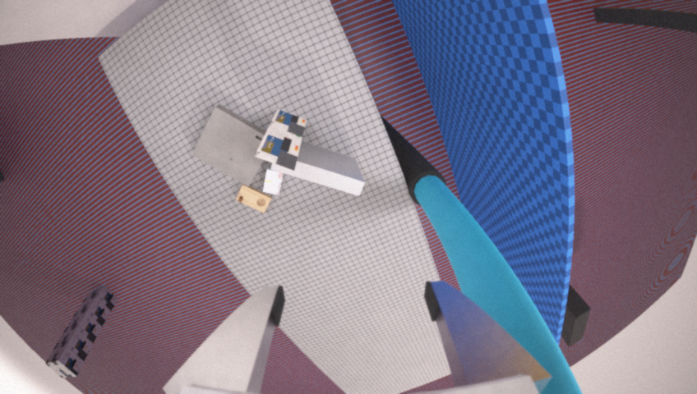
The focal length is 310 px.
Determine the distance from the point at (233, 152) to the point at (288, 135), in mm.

Approx. 146 millimeters

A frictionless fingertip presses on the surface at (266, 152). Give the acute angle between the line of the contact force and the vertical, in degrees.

Approx. 80°

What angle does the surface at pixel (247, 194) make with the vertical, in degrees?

Approx. 89°

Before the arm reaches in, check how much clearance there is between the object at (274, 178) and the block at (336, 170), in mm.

Approx. 47 millimeters

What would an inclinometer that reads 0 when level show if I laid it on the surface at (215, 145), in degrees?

Approx. 0°

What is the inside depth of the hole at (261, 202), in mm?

Approx. 8 millimeters

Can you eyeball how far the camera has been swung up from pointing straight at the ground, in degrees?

Approx. 27°

